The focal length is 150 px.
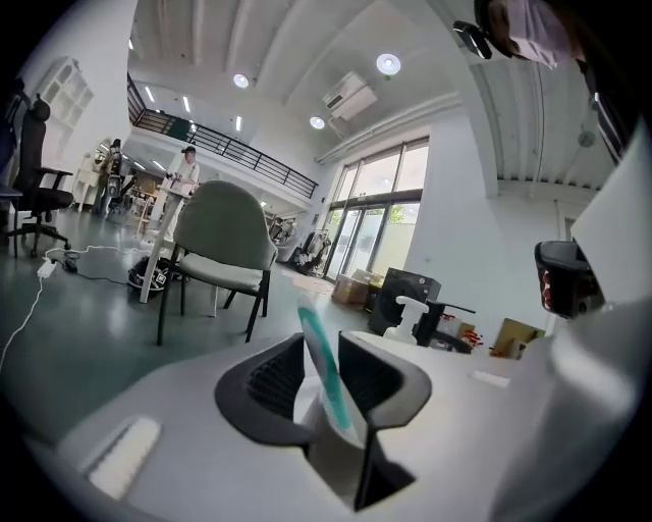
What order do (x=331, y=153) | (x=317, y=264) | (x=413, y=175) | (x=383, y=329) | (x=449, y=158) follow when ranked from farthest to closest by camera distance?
(x=331, y=153), (x=317, y=264), (x=413, y=175), (x=449, y=158), (x=383, y=329)

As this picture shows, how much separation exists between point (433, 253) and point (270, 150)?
250.89 inches

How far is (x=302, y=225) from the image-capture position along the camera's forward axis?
21.634ft

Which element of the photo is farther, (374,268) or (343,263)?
(343,263)

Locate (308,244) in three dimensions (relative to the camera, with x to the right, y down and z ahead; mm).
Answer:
(-550, -503, 5157)

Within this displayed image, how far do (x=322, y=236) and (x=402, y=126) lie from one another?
4.10 metres

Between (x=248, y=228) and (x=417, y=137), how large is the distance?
510.4cm

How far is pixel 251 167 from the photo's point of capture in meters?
4.80

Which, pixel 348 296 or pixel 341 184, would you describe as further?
pixel 341 184

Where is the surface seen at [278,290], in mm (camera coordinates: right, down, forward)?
(-725, 493, 2350)

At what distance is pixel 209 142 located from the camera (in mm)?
4001

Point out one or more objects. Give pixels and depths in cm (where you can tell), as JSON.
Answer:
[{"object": "mezzanine railing", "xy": [235, 149], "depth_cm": 452.2}, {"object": "slim teal-striped toothbrush", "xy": [327, 377]}]

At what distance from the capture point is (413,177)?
3220 millimetres

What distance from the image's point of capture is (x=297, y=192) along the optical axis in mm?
6056

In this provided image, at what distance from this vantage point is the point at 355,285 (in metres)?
2.79

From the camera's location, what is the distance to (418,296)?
5.176 ft

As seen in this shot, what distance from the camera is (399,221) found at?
10.896 feet

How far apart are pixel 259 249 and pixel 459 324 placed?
242.5cm
